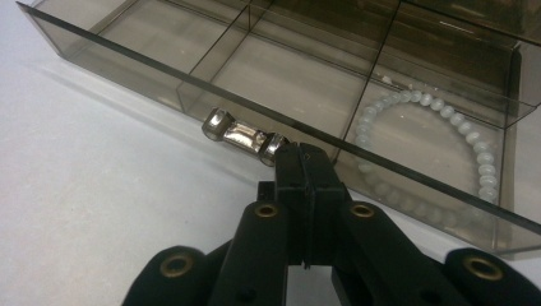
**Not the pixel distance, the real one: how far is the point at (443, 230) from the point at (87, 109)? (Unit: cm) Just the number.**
16.7

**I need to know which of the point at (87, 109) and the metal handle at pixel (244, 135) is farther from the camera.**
point at (87, 109)

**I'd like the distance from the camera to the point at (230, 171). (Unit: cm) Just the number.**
12.0

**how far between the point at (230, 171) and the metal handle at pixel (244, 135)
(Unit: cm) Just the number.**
1.9

